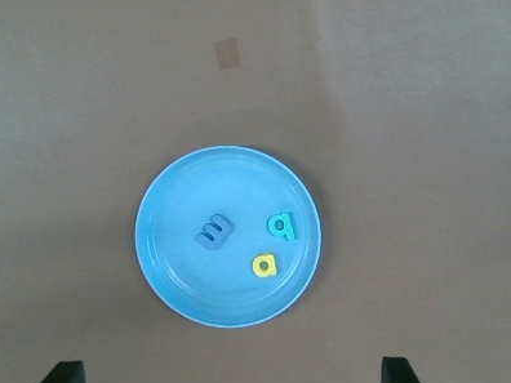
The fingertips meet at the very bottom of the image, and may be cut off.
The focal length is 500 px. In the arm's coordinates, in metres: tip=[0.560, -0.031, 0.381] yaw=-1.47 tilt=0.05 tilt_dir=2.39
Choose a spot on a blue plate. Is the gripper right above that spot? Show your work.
Blue plate: at (227, 235)
Going straight down, the gripper lands at: (271, 193)
Offset right in the picture ≈ -0.050 m
Offset up in the picture ≈ -0.045 m
Picture right, in the arm's axes = (cos(yaw), sin(yaw)) = (cos(-1.47), sin(-1.47)) = (0.101, -0.995)
Picture up, in the arm's axes = (-sin(yaw), cos(yaw)) = (0.995, 0.101)
Move = offset right * picture right + offset up * picture up = -0.050 * (0.101, -0.995) + (-0.045) * (0.995, 0.101) = (-0.050, 0.045) m
New position = tip + move = (0.560, -0.031) + (-0.050, 0.045) = (0.510, 0.014) m
Length of the move = sqrt((-0.050)^2 + 0.045^2) = 0.067 m
Lined up (within 0.02 m)? 0.067 >= 0.02, so no
